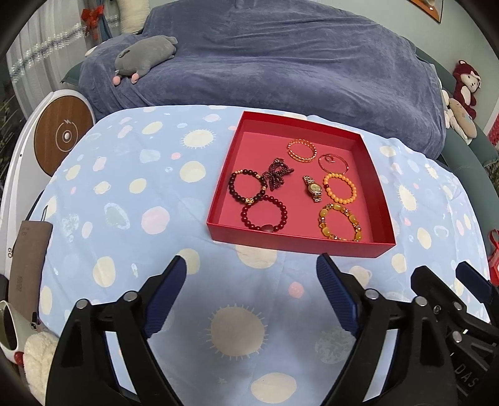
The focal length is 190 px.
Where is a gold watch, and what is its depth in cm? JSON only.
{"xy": [312, 188], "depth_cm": 28.1}
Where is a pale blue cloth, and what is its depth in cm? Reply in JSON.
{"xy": [131, 200], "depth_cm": 27.0}
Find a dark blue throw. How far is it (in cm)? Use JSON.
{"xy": [265, 59], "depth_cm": 83.6}
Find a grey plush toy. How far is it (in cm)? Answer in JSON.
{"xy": [145, 53], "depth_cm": 68.6}
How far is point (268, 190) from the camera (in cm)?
29.3
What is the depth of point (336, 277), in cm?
8.4
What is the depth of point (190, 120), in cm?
40.1
